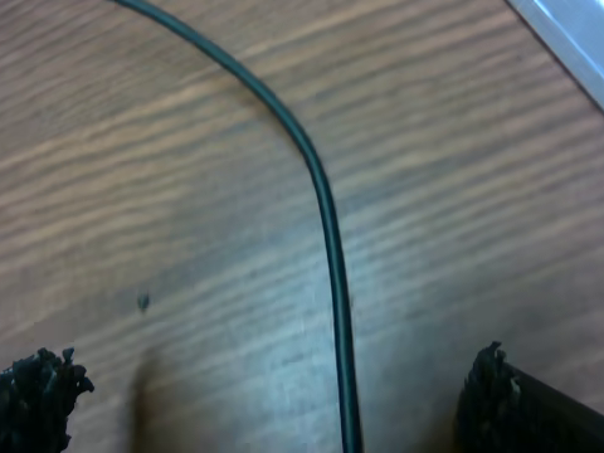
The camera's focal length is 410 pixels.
<question>I want to know how far the spot at (165,134) is from the camera. Reply in plain English.</question>
<answer>Its depth is about 6.0 inches.</answer>
<question>At what distance from the camera does the spot at (320,154) appear? Reply in plain English.</question>
<answer>The depth is 5.4 inches.</answer>
<question>Based on this photo, what's the distance between the spot at (511,87) and the spot at (165,134)? Reply in plain English.</question>
<answer>About 4.7 inches apart.</answer>
<question>what is distance of the spot at (375,433) to the camera
Reply in plain English.</question>
<answer>Maybe 4.2 inches.</answer>
